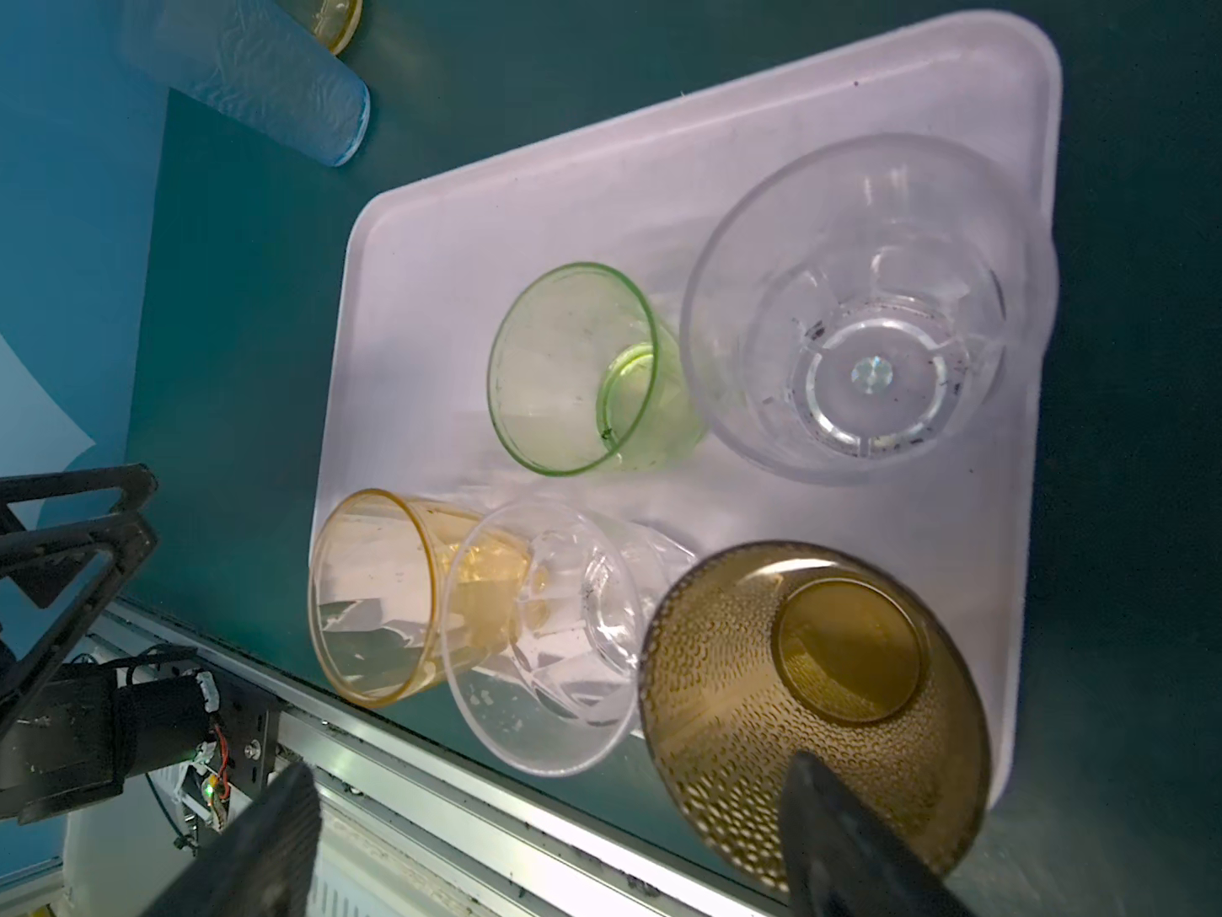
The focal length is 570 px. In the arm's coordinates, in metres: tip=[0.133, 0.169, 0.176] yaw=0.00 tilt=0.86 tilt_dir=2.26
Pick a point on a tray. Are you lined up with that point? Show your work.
Tray: at (619, 195)
Spot straight below the gripper: (757, 661)
Offset right in the image ~ -0.061 m
Offset up in the image ~ 0.207 m
Image right, in the arm's axes = (cos(yaw), sin(yaw)) = (cos(0.00), sin(0.00)) = (1.000, 0.000)
Image up, in the arm's axes = (-sin(yaw), cos(yaw)) = (0.000, 1.000)
Move = offset right * image right + offset up * image up = -0.061 * (1.000, 0.000) + 0.207 * (0.000, 1.000) = (-0.061, 0.207) m
Target = tip + move = (0.133, 0.169) + (-0.061, 0.207) = (0.072, 0.376) m
Length of the move = sqrt((-0.061)**2 + 0.207**2) = 0.216 m
Lined up (within 0.02 m)? 0.216 >= 0.02, so no
